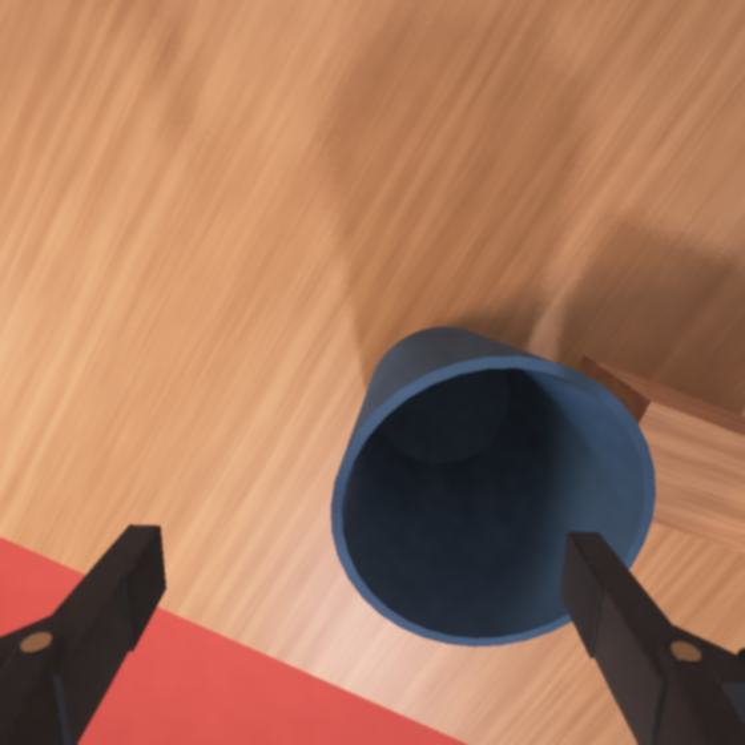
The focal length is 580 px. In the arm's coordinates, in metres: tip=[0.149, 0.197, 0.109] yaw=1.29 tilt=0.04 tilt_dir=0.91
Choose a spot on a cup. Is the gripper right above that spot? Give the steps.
Cup: pixel (483, 487)
Spot straight below the gripper: (359, 470)
Error right in the picture ~ 0.048 m
Error up in the picture ~ -0.023 m
Picture right, in the arm's axes = (cos(yaw), sin(yaw)) = (cos(1.29), sin(1.29)) = (0.277, 0.961)
Picture up, in the arm's axes = (-sin(yaw), cos(yaw)) = (-0.961, 0.277)
Move = error right * picture right + error up * picture up = 0.048 * (0.277, 0.961) + (-0.023) * (-0.961, 0.277) = (0.035, 0.040) m
New position = tip + move = (0.149, 0.197) + (0.035, 0.040) = (0.184, 0.237) m
Length of the move = sqrt(0.035**2 + 0.040**2) = 0.053 m
Lined up (within 0.02 m)? 0.053 >= 0.02, so no
